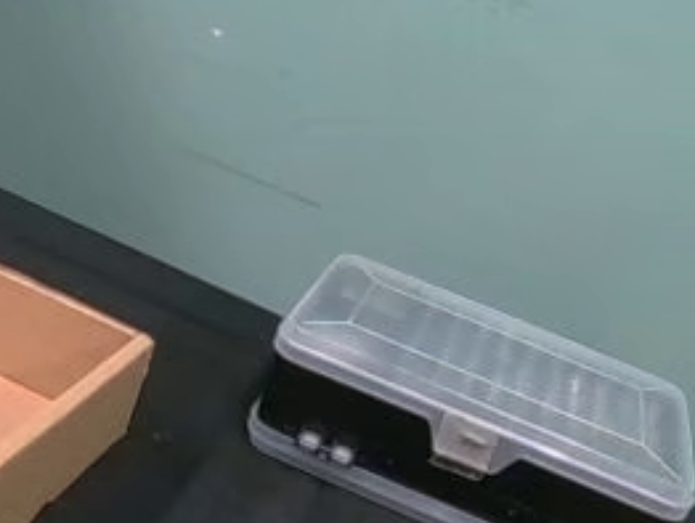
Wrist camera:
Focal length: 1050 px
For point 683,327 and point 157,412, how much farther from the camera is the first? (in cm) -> 30.4
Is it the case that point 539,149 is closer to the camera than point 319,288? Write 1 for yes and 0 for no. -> 0
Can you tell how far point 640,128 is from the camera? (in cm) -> 65.7
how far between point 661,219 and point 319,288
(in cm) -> 34.2
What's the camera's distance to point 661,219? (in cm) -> 66.8
